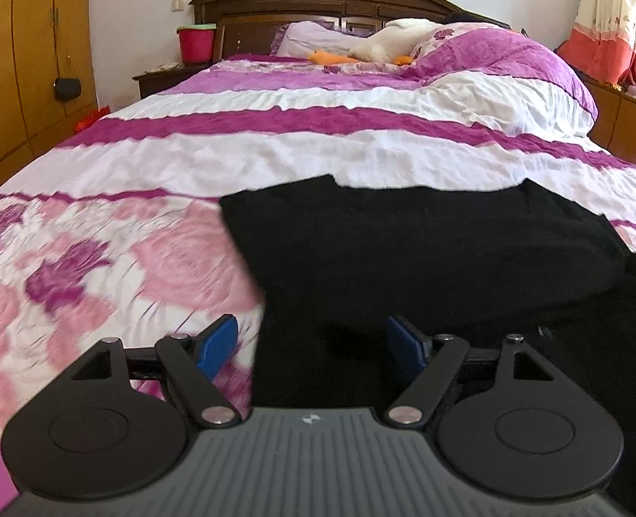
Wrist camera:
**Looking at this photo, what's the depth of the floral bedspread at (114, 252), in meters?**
0.215m.

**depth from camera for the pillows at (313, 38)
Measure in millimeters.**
1468mm.

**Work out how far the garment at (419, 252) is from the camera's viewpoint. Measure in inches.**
9.0in.

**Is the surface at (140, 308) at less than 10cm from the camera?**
No.

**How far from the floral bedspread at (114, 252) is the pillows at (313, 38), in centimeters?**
175.8cm.

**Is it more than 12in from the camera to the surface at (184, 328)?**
No.

